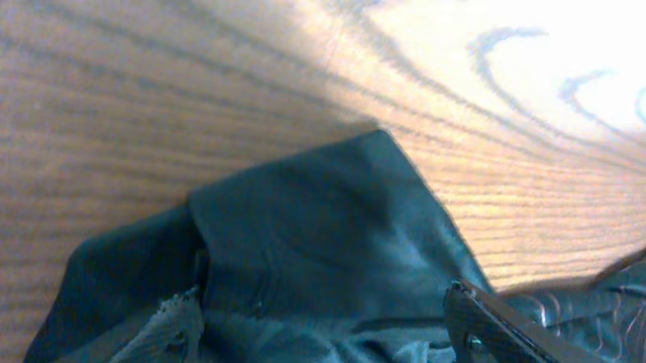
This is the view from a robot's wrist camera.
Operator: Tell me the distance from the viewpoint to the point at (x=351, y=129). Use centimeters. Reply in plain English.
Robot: From the lens, the point at (x=351, y=129) is about 14.3 centimeters away.
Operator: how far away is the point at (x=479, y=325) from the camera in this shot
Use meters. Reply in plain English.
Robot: The distance from the camera to the point at (x=479, y=325) is 0.077 meters.
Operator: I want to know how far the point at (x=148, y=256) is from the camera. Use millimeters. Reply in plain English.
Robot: The range from the camera to the point at (x=148, y=256) is 98 millimeters.
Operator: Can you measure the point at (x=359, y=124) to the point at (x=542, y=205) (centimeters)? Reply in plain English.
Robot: The straight-line distance between the point at (x=359, y=124) and the point at (x=542, y=205) is 15.2 centimeters.
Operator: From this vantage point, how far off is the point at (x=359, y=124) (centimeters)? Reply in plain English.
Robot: Relative to the camera, the point at (x=359, y=124) sits at a depth of 14.5 centimeters.
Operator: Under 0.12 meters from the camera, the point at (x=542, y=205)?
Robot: No.
